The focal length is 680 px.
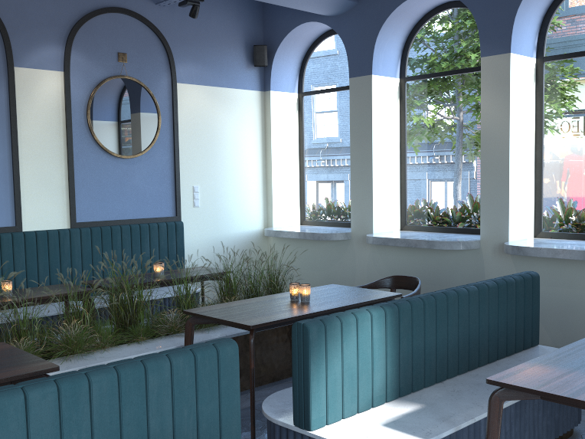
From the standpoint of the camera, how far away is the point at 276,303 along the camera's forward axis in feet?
15.3

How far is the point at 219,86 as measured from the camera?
795 cm

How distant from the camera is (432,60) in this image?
722 centimetres

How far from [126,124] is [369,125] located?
2.56 metres

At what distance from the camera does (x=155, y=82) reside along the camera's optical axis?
24.2 feet

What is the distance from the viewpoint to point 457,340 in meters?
3.88

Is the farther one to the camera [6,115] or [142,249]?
[142,249]

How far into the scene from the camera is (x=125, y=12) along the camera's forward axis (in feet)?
23.2

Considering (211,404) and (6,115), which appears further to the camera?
(6,115)

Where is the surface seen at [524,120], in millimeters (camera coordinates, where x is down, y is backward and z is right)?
(-909, -6258, 2140)

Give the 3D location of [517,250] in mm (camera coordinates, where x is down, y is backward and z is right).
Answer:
(267, -5763, 1912)

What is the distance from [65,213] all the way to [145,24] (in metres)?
2.18

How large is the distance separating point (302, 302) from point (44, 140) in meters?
3.36

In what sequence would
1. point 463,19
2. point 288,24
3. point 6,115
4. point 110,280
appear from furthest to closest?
point 288,24
point 463,19
point 6,115
point 110,280

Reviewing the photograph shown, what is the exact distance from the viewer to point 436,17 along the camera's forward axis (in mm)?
7159

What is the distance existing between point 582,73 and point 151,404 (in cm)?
514

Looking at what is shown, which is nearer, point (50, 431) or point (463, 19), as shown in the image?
point (50, 431)

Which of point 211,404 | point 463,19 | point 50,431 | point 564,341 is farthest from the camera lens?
point 463,19

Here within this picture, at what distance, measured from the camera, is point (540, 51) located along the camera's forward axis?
6330 millimetres

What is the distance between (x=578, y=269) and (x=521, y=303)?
160 centimetres

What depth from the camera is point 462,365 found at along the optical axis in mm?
3933

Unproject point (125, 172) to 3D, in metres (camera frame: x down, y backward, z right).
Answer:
(-0.49, -7.16, -1.75)

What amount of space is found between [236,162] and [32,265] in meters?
2.73
